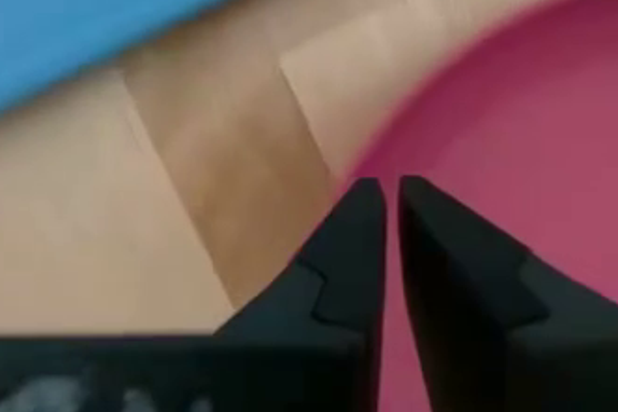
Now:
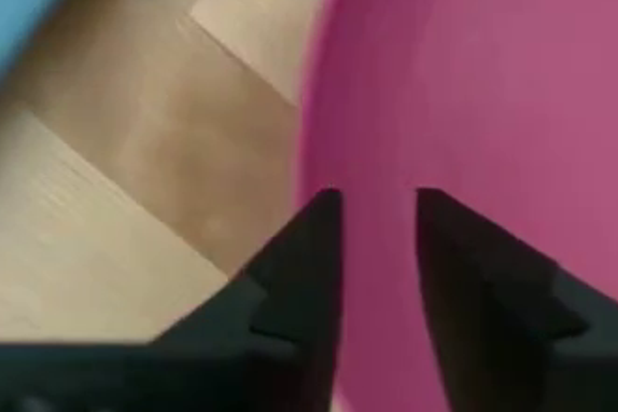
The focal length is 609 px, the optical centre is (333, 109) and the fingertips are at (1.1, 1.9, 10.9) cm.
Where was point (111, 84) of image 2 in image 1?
[196, 81]
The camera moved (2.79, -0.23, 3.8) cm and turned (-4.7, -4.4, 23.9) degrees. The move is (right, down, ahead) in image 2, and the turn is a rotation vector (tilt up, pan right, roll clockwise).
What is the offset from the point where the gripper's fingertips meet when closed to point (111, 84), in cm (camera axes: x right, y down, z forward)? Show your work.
Same point in image 1: (196, 81)
Lens distortion: small
Without the rotation = (196, 81) rotated by (4.7, 4.4, -23.9) degrees = (233, 81)
Shift in x = 233 - 111 = 122 px
Pixels from centre = 233 - 333 = -100 px
Depth = (focal length · move right - pixels from centre · move ahead) / shift = (609 · 2.79 - (-100) · 3.8) / 122 = (1699.11 - (-380)) / 122 = 2079.11 / 122 = 17.0 cm
Right of the camera = (x - centre x) · depth / focal length = (111 - 333) · 17.0 / 609 = -6.2 cm
Down from the camera = (y - centre y) · depth / focal length = (84 - 109) · 17.0 / 609 = -0.7 cm
Offset = (right, down, depth) - fingertips = (-6.2, -0.7, 17.0) - (1.1, 1.9, 10.9) = (-7.3, -2.6, 6.1) cm
Between the fingers? no
